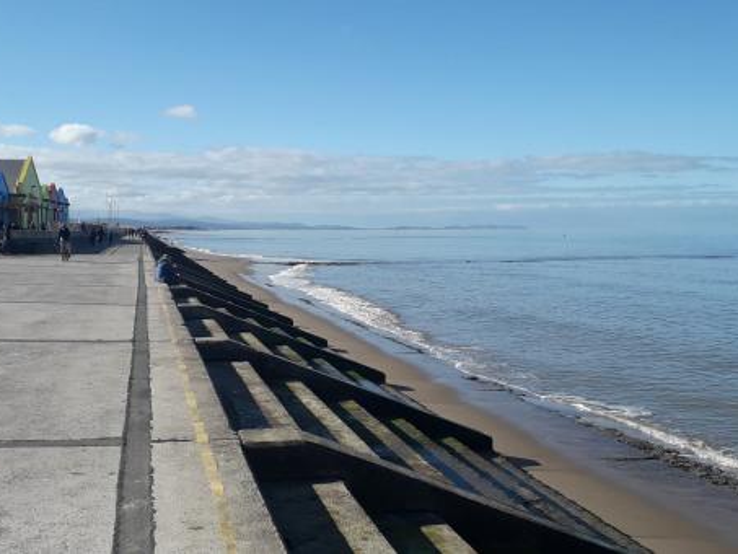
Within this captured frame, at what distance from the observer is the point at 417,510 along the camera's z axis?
19.4 ft

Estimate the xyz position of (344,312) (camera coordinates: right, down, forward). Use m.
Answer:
(-0.94, 1.33, 29.17)

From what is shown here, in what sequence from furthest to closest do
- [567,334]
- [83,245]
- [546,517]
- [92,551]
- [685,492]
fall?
1. [83,245]
2. [567,334]
3. [685,492]
4. [546,517]
5. [92,551]

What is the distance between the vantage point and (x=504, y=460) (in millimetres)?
9940

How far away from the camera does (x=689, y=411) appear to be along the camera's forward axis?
1446cm

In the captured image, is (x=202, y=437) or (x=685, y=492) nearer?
(x=202, y=437)

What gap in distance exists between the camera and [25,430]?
6006 millimetres

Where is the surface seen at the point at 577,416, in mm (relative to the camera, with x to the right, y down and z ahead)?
(3600, 2418, 13617)

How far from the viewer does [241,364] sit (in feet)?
31.6

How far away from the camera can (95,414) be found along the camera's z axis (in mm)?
6552

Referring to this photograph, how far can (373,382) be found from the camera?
13725mm

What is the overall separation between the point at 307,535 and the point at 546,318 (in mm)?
24198

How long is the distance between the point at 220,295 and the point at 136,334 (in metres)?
10.8

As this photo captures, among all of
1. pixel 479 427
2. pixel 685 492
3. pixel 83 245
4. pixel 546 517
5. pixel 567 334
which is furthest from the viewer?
pixel 83 245

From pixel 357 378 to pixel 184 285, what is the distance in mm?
7703

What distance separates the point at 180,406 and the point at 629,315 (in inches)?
1021

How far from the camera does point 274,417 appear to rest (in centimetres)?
730

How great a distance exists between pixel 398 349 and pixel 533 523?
45.7 ft

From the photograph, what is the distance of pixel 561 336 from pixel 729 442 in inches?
443

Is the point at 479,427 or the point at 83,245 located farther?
the point at 83,245

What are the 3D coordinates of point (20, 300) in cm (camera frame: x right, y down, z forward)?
(-710, 48, 1515)

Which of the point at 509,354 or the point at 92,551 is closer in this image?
the point at 92,551

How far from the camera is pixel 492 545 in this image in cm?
609
